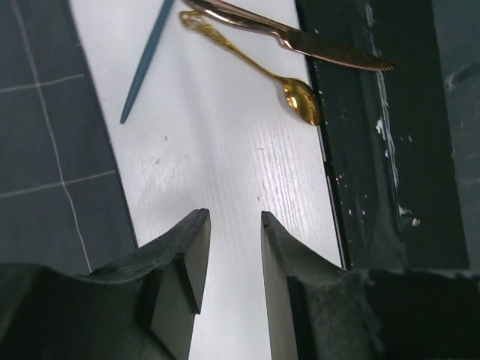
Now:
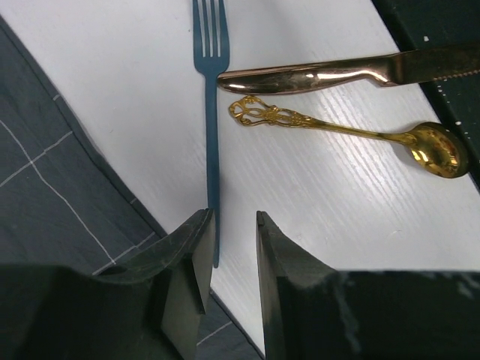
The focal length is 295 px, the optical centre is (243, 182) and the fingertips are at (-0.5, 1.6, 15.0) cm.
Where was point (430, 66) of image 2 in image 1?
[314, 46]
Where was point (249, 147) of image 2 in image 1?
[182, 44]
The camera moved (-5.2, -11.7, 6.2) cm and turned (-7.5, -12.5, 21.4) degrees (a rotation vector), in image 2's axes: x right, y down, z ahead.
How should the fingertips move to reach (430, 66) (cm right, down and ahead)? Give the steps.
Match in image 1: (314, 46)
Lens distortion: small
Without the rotation = (314, 46) rotated by (7.5, 12.5, -21.4) degrees = (322, -47)
Shift in y = -47 - 66 = -113 px
Pixels from centre = -47 - 182 = -229 px
Depth = (focal length * move down - pixels from centre * move ahead) / shift = (295 * (-11.7) - (-229) * 6.2) / (-113) = (-3451.5 - (-1419.8)) / (-113) = -2031.7 / (-113) = 18.0 cm
Right of the camera ~ 11.6 cm
Down from the camera ~ -7.2 cm
From the fingertips = (right, down, depth) - fingertips = (11.6, -7.2, 18.0) - (-0.5, 1.6, 15.0) = (12.1, -8.8, 3.0) cm
Between the fingers? no
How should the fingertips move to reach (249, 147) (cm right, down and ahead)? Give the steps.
Match in image 1: (182, 44)
Lens distortion: small
Without the rotation = (182, 44) rotated by (7.5, 12.5, -21.4) degrees = (190, 23)
Shift in y = 23 - 147 = -124 px
Pixels from centre = 23 - 182 = -159 px
Depth = (focal length * move down - pixels from centre * move ahead) / shift = (295 * (-11.7) - (-159) * 6.2) / (-124) = (-3451.5 - (-985.8)) / (-124) = -2465.7 / (-124) = 19.9 cm
Right of the camera = (x - centre x) * depth / focal length = (249 - 243) * 19.9 / 295 = 0.4 cm
Down from the camera = (y - centre y) * depth / focal length = (147 - 182) * 19.9 / 295 = -2.4 cm
From the fingertips = (right, down, depth) - fingertips = (0.4, -2.4, 19.9) - (-0.5, 1.6, 15.0) = (0.9, -4.0, 4.9) cm
Between the fingers? no
